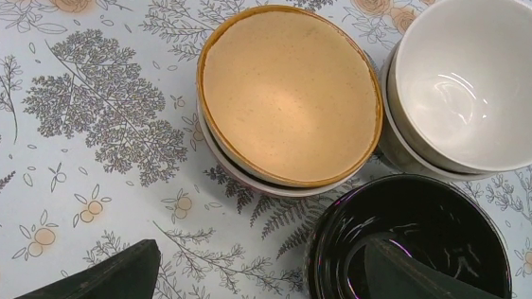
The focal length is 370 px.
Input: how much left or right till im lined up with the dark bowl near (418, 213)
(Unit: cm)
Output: 9.9 cm right.
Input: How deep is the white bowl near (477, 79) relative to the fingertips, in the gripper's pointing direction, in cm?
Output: Around 15.9 cm.
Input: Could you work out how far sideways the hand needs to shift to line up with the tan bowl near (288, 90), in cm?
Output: 1.5 cm right.
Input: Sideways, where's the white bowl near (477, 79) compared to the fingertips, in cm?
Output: 15.5 cm right.
